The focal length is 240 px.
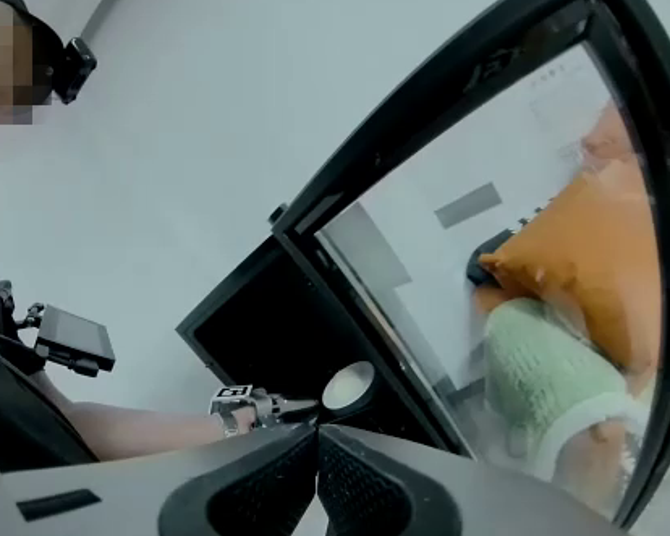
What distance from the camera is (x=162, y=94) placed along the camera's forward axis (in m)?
0.872

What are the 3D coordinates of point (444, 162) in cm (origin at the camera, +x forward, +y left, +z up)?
(20.2, -9.5, 9.3)

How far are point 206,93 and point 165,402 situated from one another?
1208 millimetres

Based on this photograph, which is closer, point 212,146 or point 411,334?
point 411,334

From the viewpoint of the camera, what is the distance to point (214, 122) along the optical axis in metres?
0.869

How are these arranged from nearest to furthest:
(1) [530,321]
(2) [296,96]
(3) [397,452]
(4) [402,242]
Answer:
(3) [397,452] → (4) [402,242] → (1) [530,321] → (2) [296,96]

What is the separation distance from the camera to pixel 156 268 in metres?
0.895

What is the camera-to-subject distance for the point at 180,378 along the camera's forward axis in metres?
0.700

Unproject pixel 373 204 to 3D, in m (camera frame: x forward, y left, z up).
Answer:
(0.257, -0.040, 0.067)

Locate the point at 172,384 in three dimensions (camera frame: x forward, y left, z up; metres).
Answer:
(0.666, 0.555, -0.388)

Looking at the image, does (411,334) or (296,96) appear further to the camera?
(296,96)

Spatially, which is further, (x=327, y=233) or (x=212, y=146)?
(x=212, y=146)

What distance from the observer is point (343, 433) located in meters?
0.087

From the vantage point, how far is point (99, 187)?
89.9 cm

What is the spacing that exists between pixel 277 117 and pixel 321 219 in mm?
770

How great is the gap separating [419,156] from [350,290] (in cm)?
17.6

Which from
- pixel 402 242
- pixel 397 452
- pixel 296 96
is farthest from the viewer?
pixel 296 96

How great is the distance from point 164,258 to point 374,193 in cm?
106.1

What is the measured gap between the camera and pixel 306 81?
2.618 feet

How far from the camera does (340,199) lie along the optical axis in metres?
0.264

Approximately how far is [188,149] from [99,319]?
75.7cm

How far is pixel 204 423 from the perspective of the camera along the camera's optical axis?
0.287 meters

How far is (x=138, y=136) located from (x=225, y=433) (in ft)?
4.402
